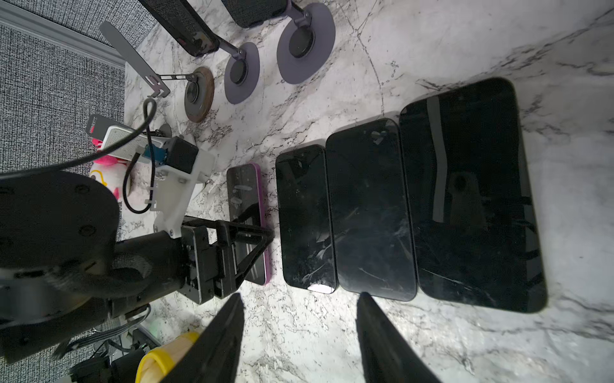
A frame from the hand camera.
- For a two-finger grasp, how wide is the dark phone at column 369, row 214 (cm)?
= 6.9
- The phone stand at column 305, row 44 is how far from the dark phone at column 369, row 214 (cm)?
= 19.4
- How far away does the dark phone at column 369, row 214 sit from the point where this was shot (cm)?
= 19.4
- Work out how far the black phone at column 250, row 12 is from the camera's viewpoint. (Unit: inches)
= 8.3
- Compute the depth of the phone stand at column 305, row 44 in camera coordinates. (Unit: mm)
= 249
